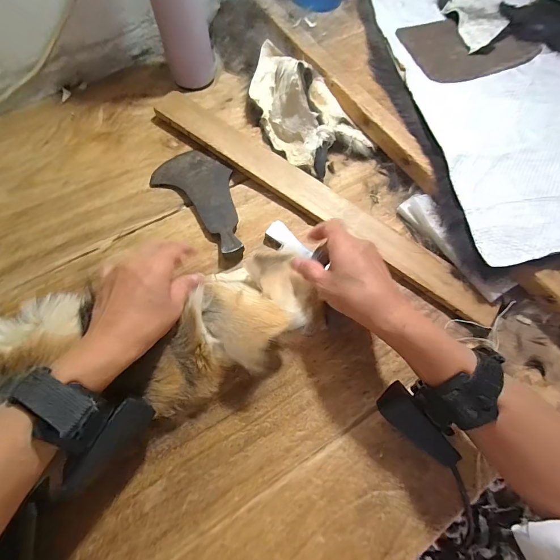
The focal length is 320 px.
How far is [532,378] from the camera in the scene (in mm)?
331

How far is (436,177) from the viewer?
0.37 m

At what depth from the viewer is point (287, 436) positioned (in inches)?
11.96

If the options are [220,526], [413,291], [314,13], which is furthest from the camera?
[314,13]

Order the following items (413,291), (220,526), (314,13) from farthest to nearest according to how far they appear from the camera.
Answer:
(314,13) → (413,291) → (220,526)

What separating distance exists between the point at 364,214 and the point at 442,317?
0.15 metres

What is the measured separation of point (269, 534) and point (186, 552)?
7.1 cm

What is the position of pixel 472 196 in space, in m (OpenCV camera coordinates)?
(0.214, -0.092, 0.350)

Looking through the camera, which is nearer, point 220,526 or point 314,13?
point 220,526

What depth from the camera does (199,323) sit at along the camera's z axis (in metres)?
0.29

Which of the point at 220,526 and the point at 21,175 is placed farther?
the point at 21,175

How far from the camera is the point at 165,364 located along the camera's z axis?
0.923 ft

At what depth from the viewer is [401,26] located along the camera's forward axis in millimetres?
472

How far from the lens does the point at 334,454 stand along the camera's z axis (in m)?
0.30

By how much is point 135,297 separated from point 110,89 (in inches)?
15.33

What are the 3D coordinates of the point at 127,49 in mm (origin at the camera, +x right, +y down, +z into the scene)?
(-228, -345, 472)

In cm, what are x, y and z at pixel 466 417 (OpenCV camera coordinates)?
(13.4, 9.9, 22.7)

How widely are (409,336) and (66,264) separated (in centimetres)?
36.9

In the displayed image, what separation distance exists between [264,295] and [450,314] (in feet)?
0.68

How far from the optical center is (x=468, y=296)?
35.0cm

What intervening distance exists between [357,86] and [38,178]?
0.44 meters

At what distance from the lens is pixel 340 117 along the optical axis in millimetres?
429
